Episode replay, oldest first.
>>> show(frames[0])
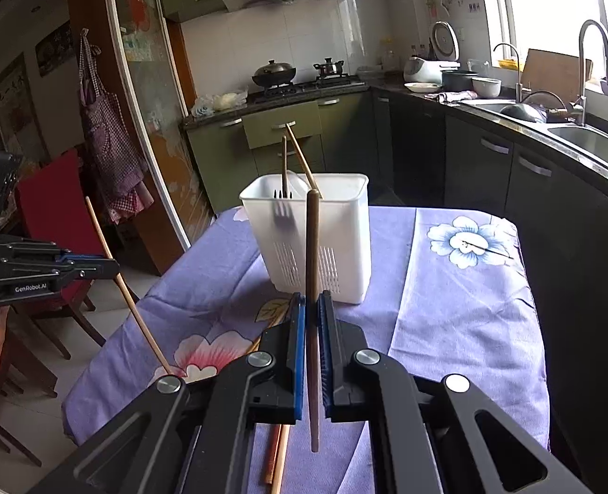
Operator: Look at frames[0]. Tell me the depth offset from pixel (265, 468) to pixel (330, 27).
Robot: 162.5 cm
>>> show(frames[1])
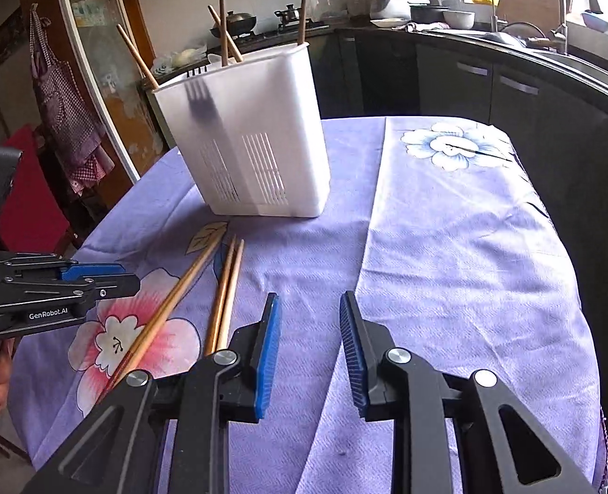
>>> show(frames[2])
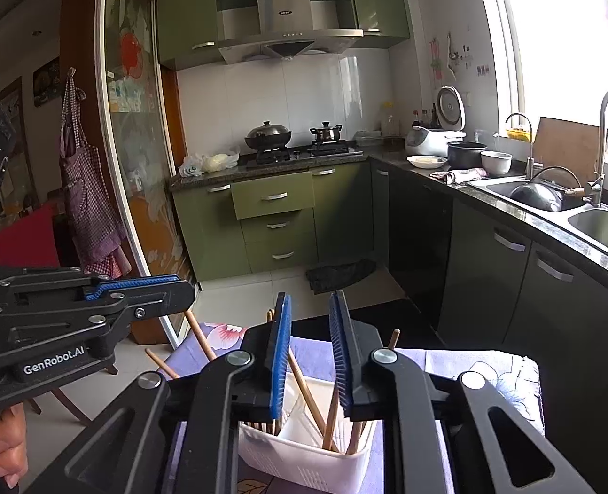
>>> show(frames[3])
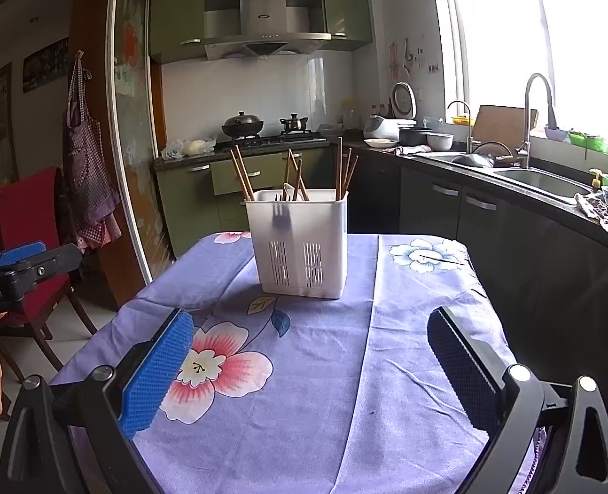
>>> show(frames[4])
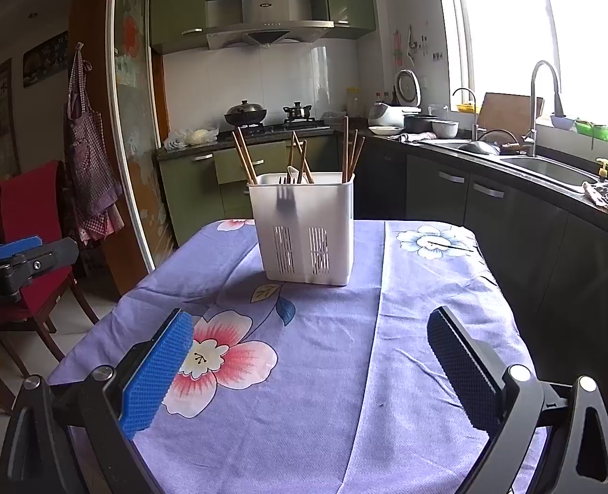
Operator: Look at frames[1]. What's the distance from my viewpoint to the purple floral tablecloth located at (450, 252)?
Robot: 21.8 cm
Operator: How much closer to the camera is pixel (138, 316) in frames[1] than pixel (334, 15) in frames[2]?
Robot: 152.6 cm
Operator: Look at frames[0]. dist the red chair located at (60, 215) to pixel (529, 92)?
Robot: 219.3 cm
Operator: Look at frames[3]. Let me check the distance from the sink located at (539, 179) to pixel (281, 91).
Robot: 210.7 cm
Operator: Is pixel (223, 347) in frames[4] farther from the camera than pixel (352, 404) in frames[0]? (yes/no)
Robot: Yes
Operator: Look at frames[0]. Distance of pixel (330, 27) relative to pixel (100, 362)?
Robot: 252.2 cm
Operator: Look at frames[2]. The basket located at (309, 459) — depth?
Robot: 18.1 cm
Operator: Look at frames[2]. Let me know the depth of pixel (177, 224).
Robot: 180.1 cm
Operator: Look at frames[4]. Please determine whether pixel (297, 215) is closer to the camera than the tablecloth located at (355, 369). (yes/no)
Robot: No
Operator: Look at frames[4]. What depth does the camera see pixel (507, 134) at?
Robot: 103.7 cm
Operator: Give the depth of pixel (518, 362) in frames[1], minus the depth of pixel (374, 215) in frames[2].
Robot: -174.8 cm
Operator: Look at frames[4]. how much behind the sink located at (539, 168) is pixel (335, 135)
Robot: 109.0 cm
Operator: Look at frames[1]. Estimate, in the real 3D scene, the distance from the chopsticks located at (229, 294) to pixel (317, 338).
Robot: 8.4 cm
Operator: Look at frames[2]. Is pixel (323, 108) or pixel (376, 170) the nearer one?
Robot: Pixel (376, 170)
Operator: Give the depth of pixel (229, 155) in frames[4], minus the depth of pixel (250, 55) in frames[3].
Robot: -27.1 cm
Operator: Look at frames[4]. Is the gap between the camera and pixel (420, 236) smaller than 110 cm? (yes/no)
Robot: Yes
